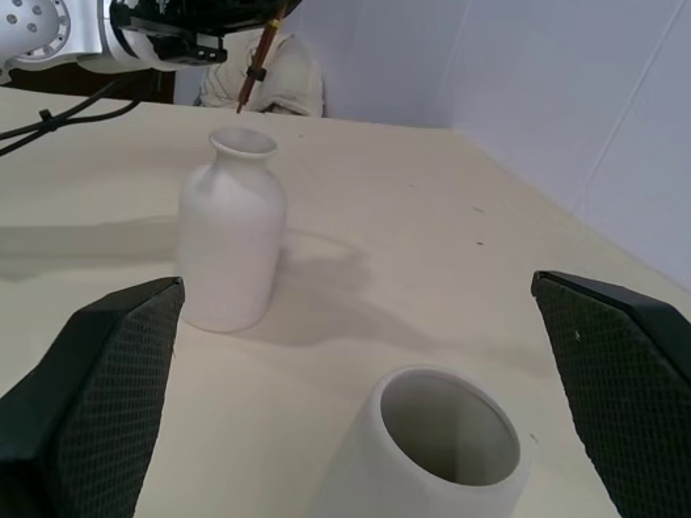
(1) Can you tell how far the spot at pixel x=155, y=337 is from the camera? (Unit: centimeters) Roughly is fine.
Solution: The camera is 8 centimeters from the spot at pixel x=155, y=337.
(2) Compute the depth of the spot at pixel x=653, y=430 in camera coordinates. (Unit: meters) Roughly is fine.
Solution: About 0.07 meters from the camera.
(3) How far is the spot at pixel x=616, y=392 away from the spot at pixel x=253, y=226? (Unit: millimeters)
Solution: They're about 277 millimeters apart.
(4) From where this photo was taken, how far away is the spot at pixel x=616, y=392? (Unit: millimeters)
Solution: About 78 millimeters from the camera.
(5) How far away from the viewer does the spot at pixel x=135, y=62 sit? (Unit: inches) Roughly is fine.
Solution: Depth: 13 inches.
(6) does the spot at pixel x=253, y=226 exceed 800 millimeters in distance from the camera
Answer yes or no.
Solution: no
